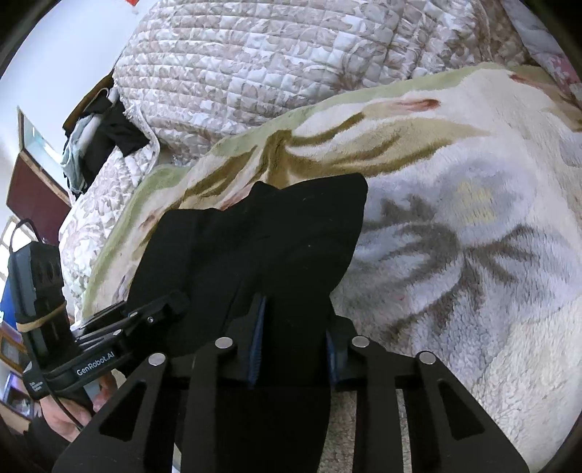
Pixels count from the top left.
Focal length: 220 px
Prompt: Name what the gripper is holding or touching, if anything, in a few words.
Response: a piece of black cloth

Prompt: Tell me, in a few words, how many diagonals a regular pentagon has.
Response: five diagonals

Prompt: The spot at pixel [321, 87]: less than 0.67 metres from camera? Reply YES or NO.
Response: YES

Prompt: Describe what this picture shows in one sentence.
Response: A black gripper holds up a piece of dark cloth in front of a fuzzy floral-patterned blanket, with a pale quilted cover and a pile of clothes behind it.

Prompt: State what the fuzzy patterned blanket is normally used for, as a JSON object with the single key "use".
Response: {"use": "keeping warm in bed"}

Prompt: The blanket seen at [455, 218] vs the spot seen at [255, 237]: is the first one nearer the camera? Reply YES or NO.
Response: YES

